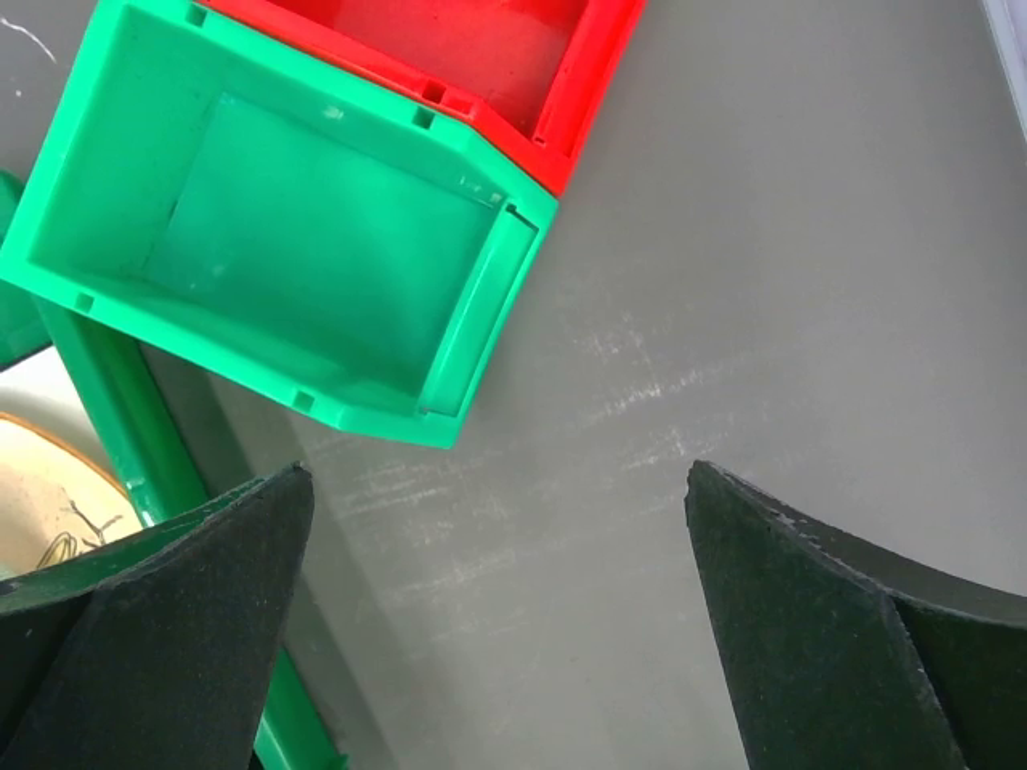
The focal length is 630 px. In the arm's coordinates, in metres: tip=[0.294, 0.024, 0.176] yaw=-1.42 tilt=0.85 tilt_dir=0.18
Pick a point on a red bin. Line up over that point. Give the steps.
Red bin: at (519, 68)
Spot straight below the gripper: (511, 424)
Error right in the image ≈ 0.004 m
Error up in the image ≈ 0.170 m
Image right, in the arm's axes = (cos(yaw), sin(yaw)) = (cos(-1.42), sin(-1.42)) = (0.150, -0.989)
Image up, in the arm's axes = (-sin(yaw), cos(yaw)) = (0.989, 0.150)
Move = error right × image right + error up × image up = 0.004 × (0.150, -0.989) + 0.170 × (0.989, 0.150) = (0.169, 0.022) m
Goal = tip + move = (0.294, 0.024) + (0.169, 0.022) = (0.463, 0.046) m
Distance to move = √(0.169² + 0.022²) = 0.170 m
Already lined up (within 0.02 m)? 0.170 ≥ 0.02, so no
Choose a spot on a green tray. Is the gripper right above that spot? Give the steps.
Green tray: at (241, 204)
Spot straight below the gripper: (511, 424)
Error right in the image ≈ -0.130 m
Error up in the image ≈ 0.107 m
Image right, in the arm's axes = (cos(yaw), sin(yaw)) = (cos(-1.42), sin(-1.42)) = (0.150, -0.989)
Image up, in the arm's axes = (-sin(yaw), cos(yaw)) = (0.989, 0.150)
Move = error right × image right + error up × image up = -0.130 × (0.150, -0.989) + 0.107 × (0.989, 0.150) = (0.086, 0.145) m
Goal = tip + move = (0.294, 0.024) + (0.086, 0.145) = (0.380, 0.169) m
Distance to move = √(0.086² + 0.145²) = 0.169 m
Lined up (within 0.02 m)? 0.169 ≥ 0.02, so no
